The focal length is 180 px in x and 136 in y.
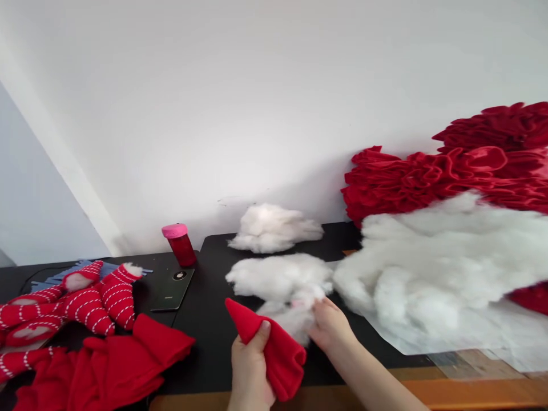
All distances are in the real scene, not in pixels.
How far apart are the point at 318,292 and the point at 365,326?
0.408ft

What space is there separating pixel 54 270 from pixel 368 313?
3.192 ft

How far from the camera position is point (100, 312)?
1.051 feet

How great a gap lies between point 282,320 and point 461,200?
454 mm

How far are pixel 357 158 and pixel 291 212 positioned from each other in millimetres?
344

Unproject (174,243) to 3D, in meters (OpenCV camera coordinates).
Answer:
(-0.311, 0.160, 0.513)

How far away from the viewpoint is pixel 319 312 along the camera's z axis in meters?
0.314

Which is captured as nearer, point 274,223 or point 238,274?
point 238,274

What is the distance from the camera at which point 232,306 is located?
29.9 centimetres

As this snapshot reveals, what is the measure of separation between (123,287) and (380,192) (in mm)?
775

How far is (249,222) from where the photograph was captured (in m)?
0.578

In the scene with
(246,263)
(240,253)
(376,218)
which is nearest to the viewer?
(246,263)

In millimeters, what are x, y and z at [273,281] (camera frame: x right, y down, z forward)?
(-4, 227, 409)

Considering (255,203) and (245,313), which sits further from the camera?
(255,203)

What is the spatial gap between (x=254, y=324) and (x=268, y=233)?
0.344m

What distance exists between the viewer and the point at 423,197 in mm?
498

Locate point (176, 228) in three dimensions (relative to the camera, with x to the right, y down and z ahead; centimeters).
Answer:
(-29.7, 9.3, 49.8)

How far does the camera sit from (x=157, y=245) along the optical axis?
82.3 centimetres

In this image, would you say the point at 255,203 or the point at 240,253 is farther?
the point at 255,203

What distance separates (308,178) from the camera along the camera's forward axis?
0.827 m

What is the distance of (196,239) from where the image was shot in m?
0.726

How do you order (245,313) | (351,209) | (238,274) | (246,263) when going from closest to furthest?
(245,313) → (238,274) → (246,263) → (351,209)

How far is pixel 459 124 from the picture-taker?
0.613m
